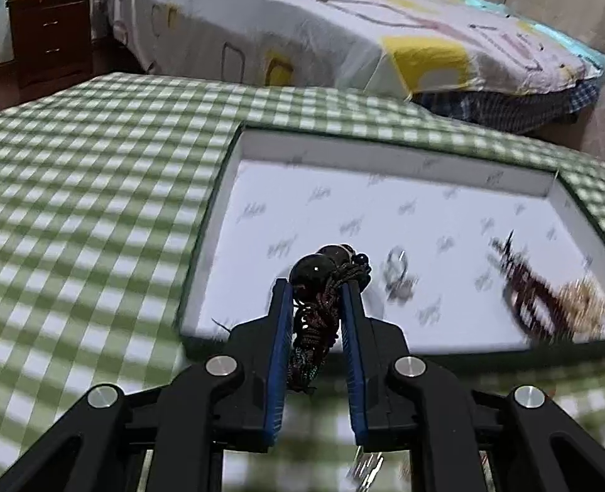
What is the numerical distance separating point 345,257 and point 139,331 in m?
0.138

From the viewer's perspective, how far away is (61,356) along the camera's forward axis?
7.21 inches

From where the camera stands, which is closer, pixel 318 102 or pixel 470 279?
pixel 470 279

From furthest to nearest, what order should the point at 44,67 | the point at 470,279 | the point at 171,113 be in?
1. the point at 44,67
2. the point at 171,113
3. the point at 470,279

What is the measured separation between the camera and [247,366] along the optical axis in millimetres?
81

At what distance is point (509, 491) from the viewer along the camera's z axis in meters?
0.054

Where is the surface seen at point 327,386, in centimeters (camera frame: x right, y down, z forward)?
(1.3, 7.6, 19.9)

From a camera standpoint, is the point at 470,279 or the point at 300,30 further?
the point at 300,30

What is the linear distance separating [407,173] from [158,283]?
24.0cm

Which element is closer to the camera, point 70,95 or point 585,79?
point 70,95

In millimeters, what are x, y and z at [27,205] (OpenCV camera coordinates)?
(-228, -25, 261)

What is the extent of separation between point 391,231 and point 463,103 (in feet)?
1.603

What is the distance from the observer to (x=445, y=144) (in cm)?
40.3

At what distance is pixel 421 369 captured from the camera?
7.5 cm

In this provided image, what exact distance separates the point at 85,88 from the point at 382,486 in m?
0.587

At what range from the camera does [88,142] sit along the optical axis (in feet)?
1.106

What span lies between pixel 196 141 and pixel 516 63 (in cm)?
85.0

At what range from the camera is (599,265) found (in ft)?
0.897

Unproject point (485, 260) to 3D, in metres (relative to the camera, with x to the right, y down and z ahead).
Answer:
(0.144, 0.014, 0.282)

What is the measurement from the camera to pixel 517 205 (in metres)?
0.344

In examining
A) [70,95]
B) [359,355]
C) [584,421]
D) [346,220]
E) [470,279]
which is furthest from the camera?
[70,95]

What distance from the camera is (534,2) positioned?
1.262 m

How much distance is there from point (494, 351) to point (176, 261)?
20.0 cm
